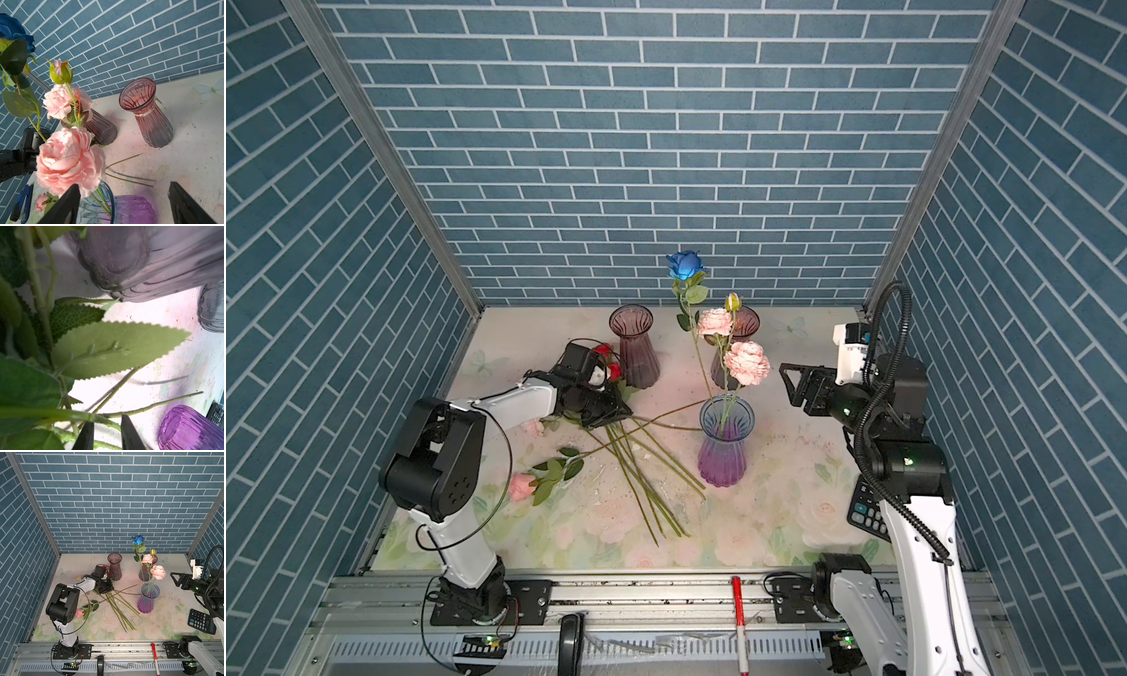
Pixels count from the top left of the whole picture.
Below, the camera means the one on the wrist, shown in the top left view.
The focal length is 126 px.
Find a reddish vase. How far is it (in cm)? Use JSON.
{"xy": [149, 119], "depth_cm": 34.7}
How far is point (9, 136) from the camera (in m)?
0.70
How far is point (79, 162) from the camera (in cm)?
12.8
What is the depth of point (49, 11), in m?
0.49
